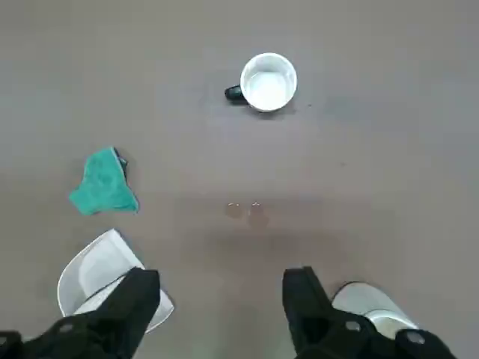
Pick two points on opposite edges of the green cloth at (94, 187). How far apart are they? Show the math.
Actual size ≈ 11.1 cm
Edge pixels: (69, 195), (125, 178)
Size in the image = sqrt((125 - 69)^2 + (195 - 178)^2) = 59 px
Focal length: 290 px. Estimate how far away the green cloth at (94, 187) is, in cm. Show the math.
Depth = focal length * actual size / size in the image = 290 * 11.1 / 59 = 54.6 cm
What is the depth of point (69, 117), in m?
0.589
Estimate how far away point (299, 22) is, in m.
0.555
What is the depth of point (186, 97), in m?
0.580
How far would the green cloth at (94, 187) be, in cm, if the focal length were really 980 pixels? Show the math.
Depth = focal length * actual size / size in the image = 980 * 11.1 / 59 = 184.4 cm
